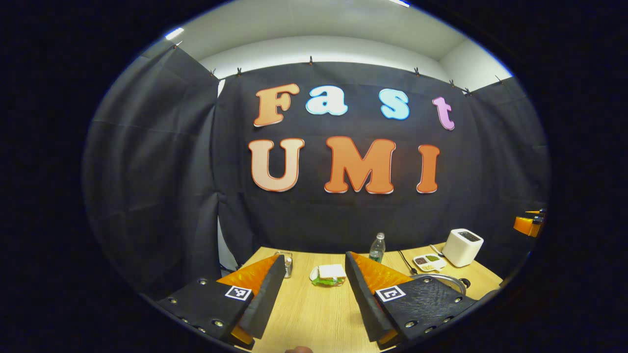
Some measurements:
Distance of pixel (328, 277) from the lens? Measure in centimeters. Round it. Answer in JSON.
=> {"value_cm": 48}
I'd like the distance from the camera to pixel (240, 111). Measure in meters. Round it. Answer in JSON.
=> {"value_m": 0.78}
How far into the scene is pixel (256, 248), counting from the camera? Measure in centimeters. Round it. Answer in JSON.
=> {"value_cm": 90}
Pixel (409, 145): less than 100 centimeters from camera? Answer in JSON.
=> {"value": true}
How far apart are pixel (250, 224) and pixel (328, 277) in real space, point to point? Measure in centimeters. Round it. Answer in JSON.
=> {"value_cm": 62}
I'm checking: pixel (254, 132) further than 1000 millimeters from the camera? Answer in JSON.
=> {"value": false}
